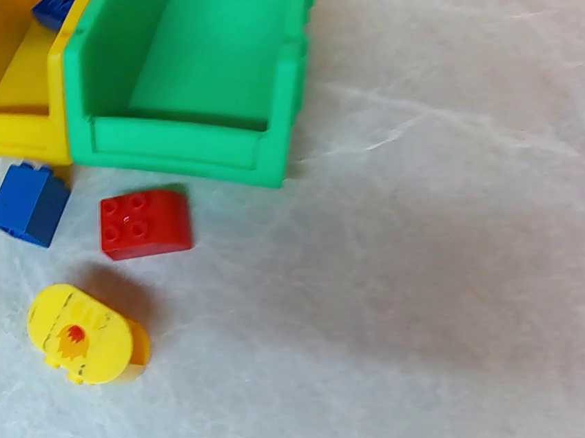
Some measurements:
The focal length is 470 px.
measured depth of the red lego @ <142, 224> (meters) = 0.24
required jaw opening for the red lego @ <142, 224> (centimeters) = 3
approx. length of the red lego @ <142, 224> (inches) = 2
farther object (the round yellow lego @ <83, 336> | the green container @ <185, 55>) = green container
